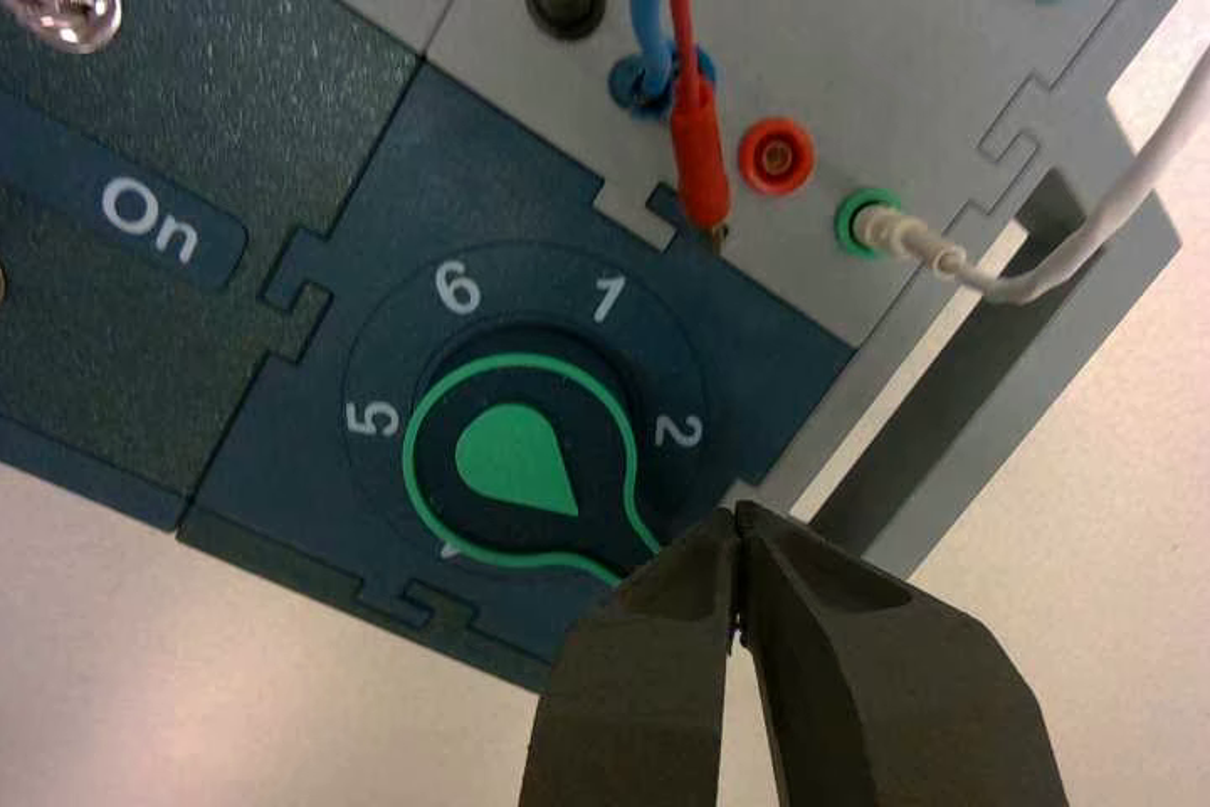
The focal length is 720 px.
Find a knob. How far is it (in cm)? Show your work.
Pixel: (515, 463)
Edges: (408, 488), (636, 441)
Size in pixels = sqrt((636 - 408)^2 + (488 - 441)^2) = 233 px
Physical size ≈ 4.1 cm
Distance from the camera = focal length * physical size / size in pixels = 720 * 4.1 / 233 = 12.7 cm
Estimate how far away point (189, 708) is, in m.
0.260
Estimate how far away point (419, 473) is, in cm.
12.6
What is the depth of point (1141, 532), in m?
0.284
